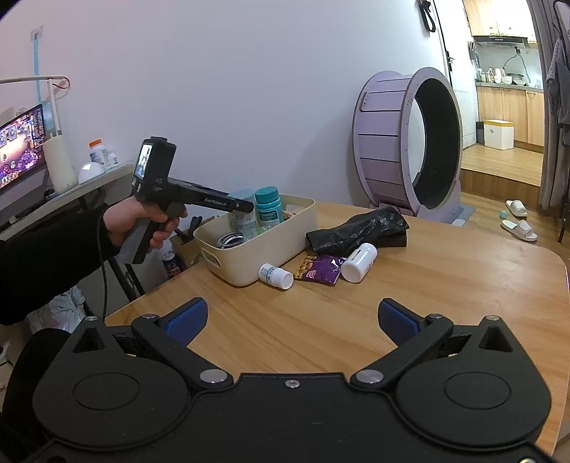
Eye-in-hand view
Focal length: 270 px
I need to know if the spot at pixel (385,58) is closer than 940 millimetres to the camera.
no
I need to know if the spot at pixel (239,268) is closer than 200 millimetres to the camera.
no
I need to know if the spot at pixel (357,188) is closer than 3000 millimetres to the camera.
yes
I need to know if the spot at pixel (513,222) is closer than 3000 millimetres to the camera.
yes
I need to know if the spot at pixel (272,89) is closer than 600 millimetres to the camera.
no
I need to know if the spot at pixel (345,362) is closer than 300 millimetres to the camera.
yes
